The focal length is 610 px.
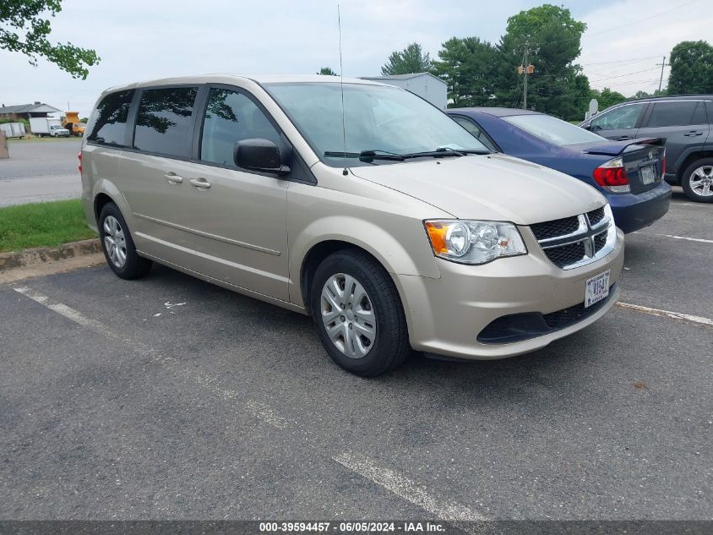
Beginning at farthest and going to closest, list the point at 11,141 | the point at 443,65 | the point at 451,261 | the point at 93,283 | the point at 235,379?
the point at 443,65
the point at 11,141
the point at 93,283
the point at 235,379
the point at 451,261

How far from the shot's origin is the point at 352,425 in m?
3.12

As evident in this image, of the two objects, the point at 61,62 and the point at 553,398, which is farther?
the point at 61,62

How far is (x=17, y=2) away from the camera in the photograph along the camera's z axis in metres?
7.13

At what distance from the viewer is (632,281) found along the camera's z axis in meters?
5.43

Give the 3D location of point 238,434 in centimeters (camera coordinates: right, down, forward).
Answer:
(-59, 83, 306)

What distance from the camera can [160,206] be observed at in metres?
4.94

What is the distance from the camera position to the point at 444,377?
3639 mm

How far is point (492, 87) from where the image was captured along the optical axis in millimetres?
71824

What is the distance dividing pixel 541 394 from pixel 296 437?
137 centimetres

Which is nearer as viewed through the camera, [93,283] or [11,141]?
[93,283]

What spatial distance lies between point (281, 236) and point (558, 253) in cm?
168

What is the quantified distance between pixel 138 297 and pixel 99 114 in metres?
2.03

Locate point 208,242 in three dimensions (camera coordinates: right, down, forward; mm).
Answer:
(-1088, -186, 4499)

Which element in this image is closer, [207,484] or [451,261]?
[207,484]

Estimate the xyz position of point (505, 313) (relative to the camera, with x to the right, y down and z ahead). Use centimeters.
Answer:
(76, 23, 314)

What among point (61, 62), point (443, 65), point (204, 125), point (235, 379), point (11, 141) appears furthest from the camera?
point (443, 65)

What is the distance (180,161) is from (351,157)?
158cm

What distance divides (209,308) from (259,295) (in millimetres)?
933

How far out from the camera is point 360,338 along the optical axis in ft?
11.7

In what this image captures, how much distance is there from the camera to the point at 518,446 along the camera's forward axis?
2.89 meters

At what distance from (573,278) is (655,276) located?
269 cm

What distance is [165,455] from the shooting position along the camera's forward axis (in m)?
2.88
